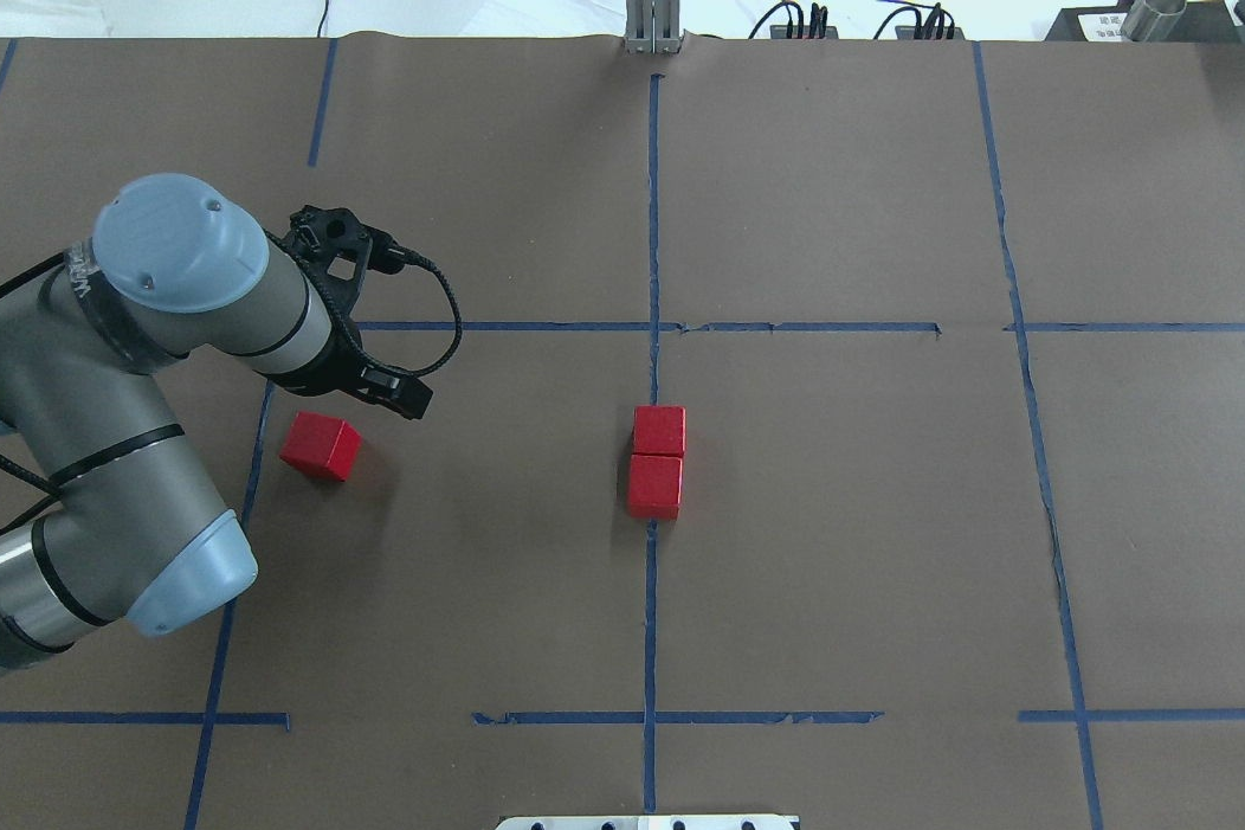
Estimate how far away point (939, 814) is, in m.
0.73
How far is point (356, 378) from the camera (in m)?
0.65
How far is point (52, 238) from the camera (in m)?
0.93
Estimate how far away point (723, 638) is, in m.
0.78
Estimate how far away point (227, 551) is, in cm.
49.8
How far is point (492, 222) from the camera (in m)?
0.94
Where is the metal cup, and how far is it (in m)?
(1147, 20), 1.077 m
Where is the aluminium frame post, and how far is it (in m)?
(651, 26), 0.992 m
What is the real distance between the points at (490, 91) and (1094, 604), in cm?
88.3
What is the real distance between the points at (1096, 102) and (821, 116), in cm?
33.9
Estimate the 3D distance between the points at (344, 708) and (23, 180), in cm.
72.9
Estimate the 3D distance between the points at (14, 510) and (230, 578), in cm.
50.7
